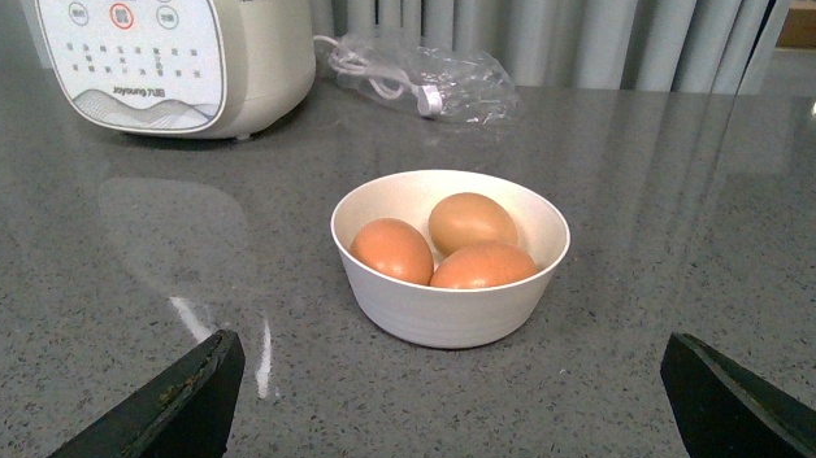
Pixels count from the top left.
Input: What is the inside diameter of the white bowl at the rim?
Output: Around 11.1 cm
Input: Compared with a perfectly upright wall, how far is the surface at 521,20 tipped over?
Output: Around 3°
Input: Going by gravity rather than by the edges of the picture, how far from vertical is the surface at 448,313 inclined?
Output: Around 15°
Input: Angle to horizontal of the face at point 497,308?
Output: Around 74°
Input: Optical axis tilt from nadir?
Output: Around 60°
